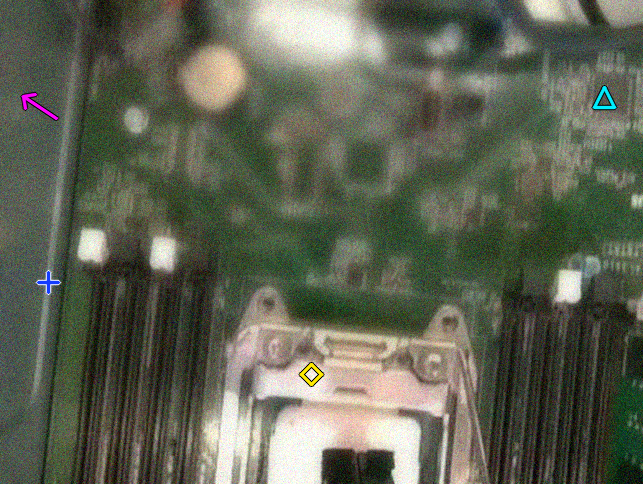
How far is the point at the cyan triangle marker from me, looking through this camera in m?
0.201m
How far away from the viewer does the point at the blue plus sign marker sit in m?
0.194m
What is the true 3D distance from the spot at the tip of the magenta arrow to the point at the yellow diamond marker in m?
0.110m
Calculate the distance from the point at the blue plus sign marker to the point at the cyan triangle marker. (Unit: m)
0.178m
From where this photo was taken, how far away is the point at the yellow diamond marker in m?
0.193m
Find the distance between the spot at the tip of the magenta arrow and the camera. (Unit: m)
0.168m
